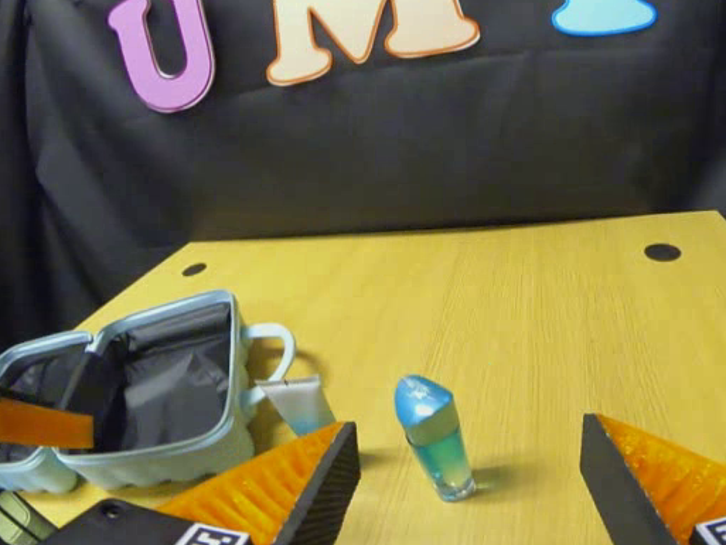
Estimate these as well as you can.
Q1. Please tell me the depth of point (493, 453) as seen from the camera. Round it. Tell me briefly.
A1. Roughly 0.37 meters.

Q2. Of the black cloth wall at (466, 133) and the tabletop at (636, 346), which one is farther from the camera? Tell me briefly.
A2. Probably the black cloth wall.

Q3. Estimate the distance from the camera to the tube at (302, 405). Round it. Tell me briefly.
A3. Approximately 0.35 meters.

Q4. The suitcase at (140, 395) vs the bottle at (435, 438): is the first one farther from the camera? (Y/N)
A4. Y

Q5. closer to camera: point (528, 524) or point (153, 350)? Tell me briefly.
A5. Point (528, 524) is closest.

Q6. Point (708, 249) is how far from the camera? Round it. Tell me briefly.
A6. It's about 0.52 meters away.

